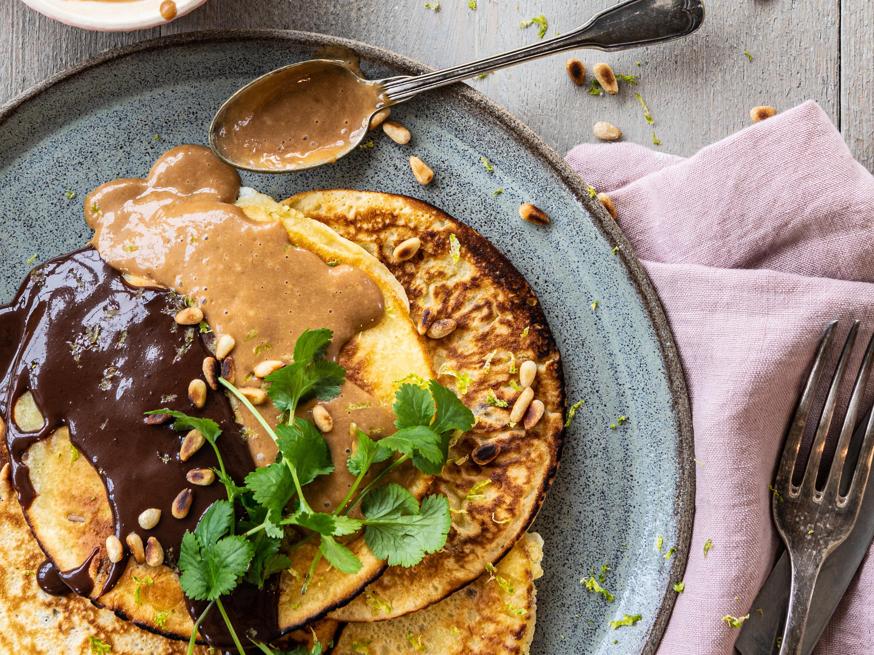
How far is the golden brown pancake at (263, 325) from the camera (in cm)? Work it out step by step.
Endpoints: (172, 153), (376, 575)
True size ≈ 12.7 cm
Apparent size = √((376 − 172)² + (575 − 153)²) = 469 px
Focal length ≈ 3860 px
Depth = focal length × true size ÷ apparent size = 3860 × 12.7 ÷ 469 = 104.5 cm
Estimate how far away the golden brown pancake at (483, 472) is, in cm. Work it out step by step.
Endpoints: (377, 192), (424, 607)
True size ≈ 11.5 cm
Apparent size = √((424 − 377)² + (607 − 192)²) = 418 px
Depth = focal length × true size ÷ apparent size = 3860 × 11.5 ÷ 418 = 106.2 cm
